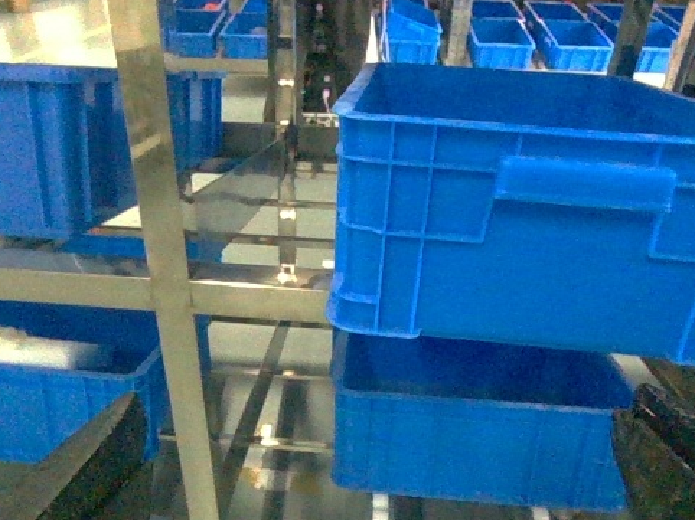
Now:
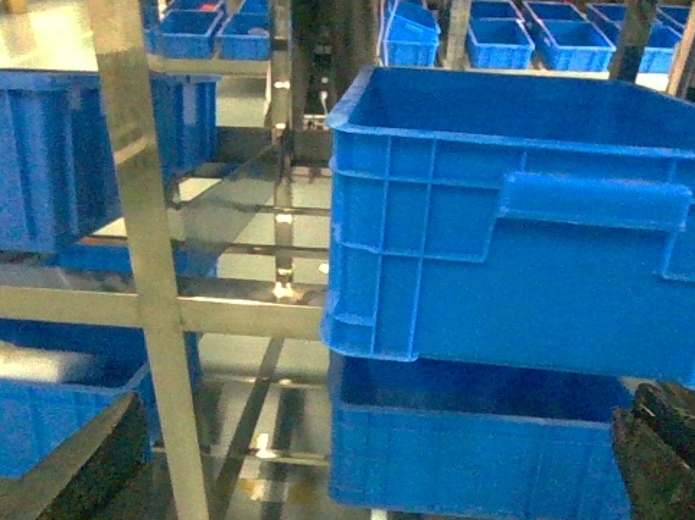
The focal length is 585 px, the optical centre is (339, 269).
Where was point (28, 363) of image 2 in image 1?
[39, 351]
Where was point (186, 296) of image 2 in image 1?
[197, 279]
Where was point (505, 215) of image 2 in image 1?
[502, 197]
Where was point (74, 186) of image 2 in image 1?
[88, 176]
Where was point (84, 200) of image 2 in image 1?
[98, 190]
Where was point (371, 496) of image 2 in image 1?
[373, 479]
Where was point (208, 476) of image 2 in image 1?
[215, 460]
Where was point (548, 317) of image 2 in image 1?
[543, 295]
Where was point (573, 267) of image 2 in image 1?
[566, 247]
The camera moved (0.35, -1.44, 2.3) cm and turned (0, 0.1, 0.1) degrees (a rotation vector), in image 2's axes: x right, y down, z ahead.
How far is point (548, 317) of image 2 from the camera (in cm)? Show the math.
Match in image 1: (543, 295)
Lens distortion: small
Corrected for the turn = (543, 295) rotated by (0, -0.1, -0.1) degrees = (542, 295)
Parallax in y = 295 - 317 = -22 px
Pixels from centre = 295 - 269 = 26 px
Depth = (focal length * move down - pixels from centre * move ahead) / parallax = (585 * (-1.44) - 26 * 2.3) / (-22) = (-842.4 - 59.8) / (-22) = -902.2 / (-22) = 41.0 cm
